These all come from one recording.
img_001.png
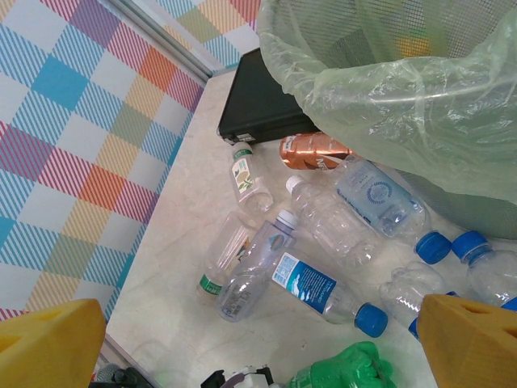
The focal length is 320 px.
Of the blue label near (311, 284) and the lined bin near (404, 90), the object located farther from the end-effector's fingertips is the blue label.
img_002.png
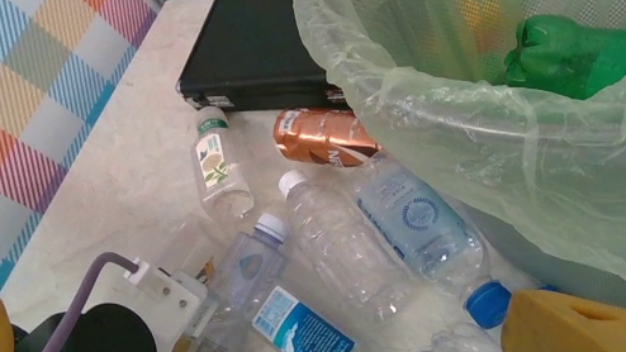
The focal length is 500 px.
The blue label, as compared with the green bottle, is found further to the left in the image.
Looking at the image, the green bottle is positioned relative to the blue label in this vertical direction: up.
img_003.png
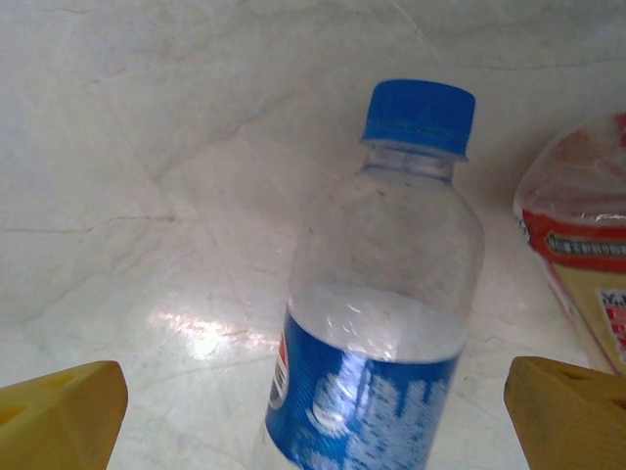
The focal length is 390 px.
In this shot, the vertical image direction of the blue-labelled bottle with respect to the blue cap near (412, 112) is down.
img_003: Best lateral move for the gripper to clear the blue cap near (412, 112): left.
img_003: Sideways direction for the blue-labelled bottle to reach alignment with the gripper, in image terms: left.
